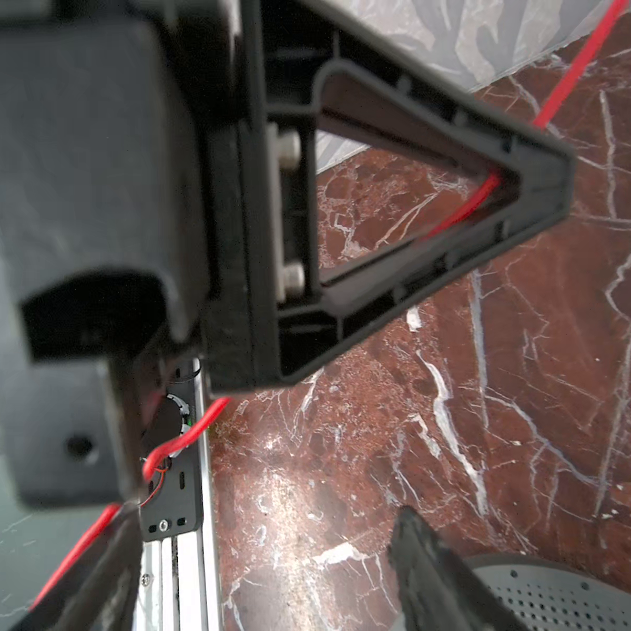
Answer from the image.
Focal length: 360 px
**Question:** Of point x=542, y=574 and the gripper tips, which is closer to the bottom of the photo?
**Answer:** Point x=542, y=574

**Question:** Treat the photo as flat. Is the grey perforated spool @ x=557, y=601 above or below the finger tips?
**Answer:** Below

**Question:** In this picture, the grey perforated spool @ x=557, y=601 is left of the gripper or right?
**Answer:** Right

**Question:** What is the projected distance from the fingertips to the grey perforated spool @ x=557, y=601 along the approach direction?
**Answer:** 39 millimeters

